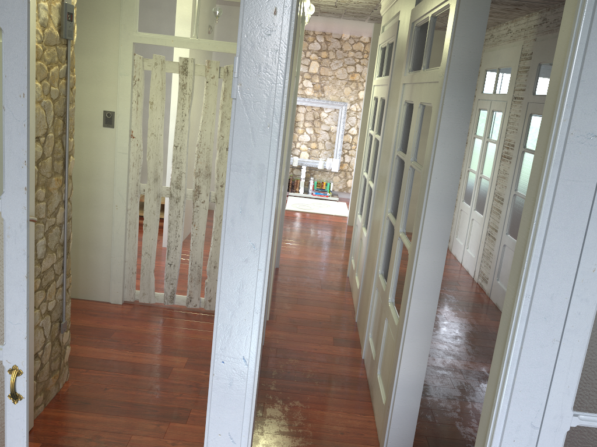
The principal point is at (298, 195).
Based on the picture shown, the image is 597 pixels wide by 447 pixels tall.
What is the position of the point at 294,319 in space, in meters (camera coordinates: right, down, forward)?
(-0.03, 1.09, 4.51)

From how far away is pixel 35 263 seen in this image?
107 inches

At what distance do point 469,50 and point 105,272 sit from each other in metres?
3.42

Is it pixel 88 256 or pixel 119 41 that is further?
pixel 88 256

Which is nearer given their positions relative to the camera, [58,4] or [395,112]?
[58,4]

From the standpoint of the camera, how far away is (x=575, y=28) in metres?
1.24

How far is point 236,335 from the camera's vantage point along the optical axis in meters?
1.39

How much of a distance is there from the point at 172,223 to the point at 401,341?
2.33 m

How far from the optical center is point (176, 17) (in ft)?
18.0

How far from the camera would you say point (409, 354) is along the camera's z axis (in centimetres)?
269

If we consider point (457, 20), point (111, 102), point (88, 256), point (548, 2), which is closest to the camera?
point (457, 20)

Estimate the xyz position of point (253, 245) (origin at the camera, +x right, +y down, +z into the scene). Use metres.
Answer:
(-0.12, 0.13, 1.34)

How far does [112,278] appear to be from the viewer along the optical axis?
172 inches

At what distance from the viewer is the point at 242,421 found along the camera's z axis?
1.44 metres

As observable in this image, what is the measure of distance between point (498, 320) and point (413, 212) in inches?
119

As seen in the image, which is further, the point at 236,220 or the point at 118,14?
the point at 118,14

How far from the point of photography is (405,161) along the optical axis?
3.20 meters

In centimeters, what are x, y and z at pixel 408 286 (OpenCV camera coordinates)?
(57, 47, 267)

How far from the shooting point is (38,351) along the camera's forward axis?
2866 millimetres

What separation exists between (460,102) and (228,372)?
1.66 metres

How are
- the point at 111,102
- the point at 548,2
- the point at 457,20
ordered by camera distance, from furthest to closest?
the point at 548,2
the point at 111,102
the point at 457,20

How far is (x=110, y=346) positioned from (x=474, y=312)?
3392 millimetres

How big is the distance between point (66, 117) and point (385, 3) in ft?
10.8
